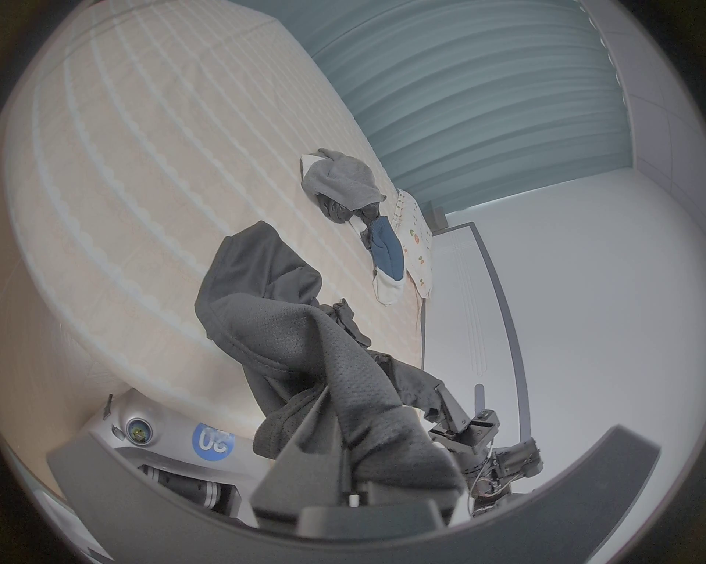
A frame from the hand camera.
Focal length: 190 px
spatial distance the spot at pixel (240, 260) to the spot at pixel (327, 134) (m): 0.636
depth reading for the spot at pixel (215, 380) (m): 0.198
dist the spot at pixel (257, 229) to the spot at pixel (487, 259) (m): 1.210
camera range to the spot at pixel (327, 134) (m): 0.605
